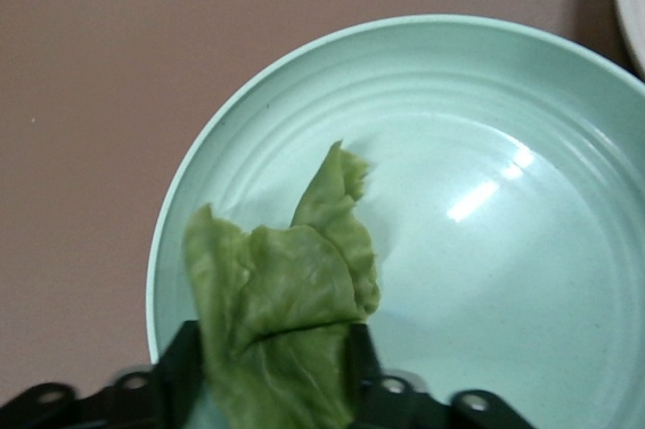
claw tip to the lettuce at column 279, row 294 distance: 3.3cm
